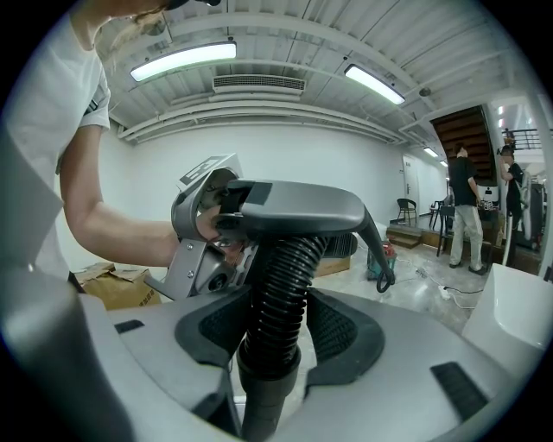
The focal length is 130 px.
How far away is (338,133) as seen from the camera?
2395 mm

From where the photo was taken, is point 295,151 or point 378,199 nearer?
point 295,151

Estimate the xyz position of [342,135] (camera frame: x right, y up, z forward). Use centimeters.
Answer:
(143.3, 192.2, 242.0)

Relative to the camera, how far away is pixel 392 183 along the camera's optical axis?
2.843 meters

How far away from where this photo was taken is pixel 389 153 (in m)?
2.742

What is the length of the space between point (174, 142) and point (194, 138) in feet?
1.423

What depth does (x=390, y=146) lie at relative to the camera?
8.967 feet

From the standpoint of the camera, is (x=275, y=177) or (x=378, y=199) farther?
(x=378, y=199)

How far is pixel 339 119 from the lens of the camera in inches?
79.11

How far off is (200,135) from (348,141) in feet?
10.095

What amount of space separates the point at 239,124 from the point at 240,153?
0.594m

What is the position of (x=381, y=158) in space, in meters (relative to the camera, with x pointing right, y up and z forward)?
(2.709, 1.676, 2.691)

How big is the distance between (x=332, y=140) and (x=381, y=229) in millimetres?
2054

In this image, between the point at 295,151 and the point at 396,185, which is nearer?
the point at 295,151

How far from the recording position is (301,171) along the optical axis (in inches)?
91.51

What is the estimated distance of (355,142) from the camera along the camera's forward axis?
2498 millimetres

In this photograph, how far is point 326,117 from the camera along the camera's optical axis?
1.959 meters

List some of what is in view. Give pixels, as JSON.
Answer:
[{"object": "hose", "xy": [282, 294]}, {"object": "smooth end cuff", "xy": [263, 389]}]
